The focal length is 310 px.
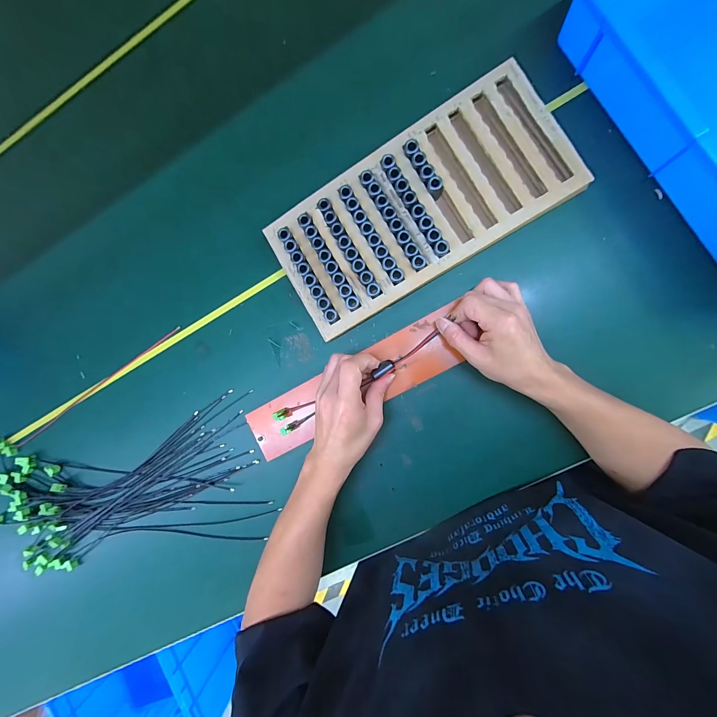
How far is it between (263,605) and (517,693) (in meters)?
0.275

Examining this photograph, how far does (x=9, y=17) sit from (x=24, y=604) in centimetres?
110.6

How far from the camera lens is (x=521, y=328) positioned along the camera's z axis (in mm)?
312

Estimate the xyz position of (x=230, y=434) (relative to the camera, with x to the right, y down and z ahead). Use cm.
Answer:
(-18.4, 10.9, 44.3)

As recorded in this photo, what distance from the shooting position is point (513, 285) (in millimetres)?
362

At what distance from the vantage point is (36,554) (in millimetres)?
464

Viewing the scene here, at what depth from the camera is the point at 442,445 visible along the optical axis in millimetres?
403

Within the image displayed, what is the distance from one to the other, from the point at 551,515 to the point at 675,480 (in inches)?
4.77

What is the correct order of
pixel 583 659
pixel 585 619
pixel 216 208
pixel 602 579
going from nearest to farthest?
pixel 583 659
pixel 585 619
pixel 602 579
pixel 216 208

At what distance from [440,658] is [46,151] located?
32.08 inches

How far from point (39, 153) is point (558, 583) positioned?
857mm

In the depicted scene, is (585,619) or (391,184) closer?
(585,619)

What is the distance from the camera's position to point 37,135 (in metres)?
0.489

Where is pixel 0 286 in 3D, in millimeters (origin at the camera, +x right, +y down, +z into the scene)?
(-581, -116, 501)

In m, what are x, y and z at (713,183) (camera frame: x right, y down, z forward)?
(0.339, -0.167, 0.295)

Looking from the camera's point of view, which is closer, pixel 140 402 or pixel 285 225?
pixel 285 225

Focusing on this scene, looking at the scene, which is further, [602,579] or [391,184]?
[391,184]

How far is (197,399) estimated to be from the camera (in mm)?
453

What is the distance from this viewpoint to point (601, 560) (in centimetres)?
23.5

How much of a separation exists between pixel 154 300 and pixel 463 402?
0.458 m

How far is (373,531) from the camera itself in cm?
41.6

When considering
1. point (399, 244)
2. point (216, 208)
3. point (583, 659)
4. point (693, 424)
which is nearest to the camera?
point (583, 659)

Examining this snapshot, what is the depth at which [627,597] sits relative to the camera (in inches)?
7.99
